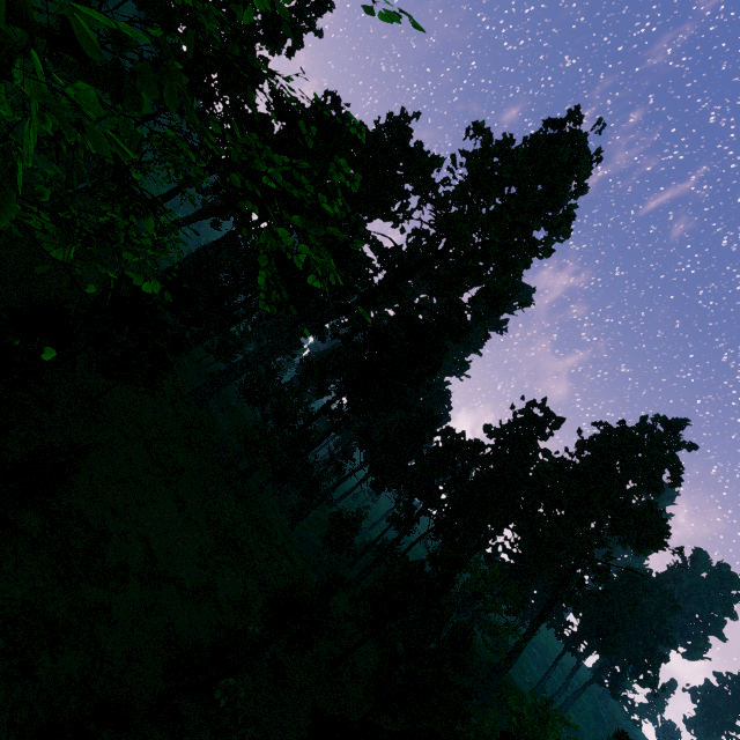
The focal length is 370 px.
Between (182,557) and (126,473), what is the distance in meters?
5.16

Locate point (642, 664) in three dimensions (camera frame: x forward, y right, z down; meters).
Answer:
(71.88, 52.90, 57.16)

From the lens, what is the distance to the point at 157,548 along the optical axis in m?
17.3

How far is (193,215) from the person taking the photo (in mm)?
38781

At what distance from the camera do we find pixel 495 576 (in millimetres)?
47062

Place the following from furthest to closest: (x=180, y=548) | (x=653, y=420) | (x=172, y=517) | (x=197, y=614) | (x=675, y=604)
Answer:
(x=675, y=604), (x=653, y=420), (x=172, y=517), (x=180, y=548), (x=197, y=614)

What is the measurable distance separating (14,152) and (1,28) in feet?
61.3

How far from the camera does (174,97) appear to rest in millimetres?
3053

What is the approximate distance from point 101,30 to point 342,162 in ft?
328

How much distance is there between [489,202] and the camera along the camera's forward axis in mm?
37312

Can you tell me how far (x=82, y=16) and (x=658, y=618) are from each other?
108581 mm

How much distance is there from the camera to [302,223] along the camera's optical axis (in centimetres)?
802

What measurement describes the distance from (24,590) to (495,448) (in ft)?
165

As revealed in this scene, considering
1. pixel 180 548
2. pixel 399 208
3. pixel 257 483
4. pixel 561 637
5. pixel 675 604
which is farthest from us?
pixel 675 604

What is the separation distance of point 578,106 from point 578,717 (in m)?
112

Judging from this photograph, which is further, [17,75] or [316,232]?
[316,232]

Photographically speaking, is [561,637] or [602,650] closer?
[602,650]

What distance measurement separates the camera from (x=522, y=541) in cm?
5350

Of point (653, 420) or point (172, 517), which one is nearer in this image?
point (172, 517)

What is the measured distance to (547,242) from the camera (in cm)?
4034

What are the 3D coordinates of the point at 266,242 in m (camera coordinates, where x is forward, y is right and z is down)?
(5.66, -1.58, -1.95)

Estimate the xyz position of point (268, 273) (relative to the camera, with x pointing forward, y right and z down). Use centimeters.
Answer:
(621, -170, -162)

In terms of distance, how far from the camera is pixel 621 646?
236 feet
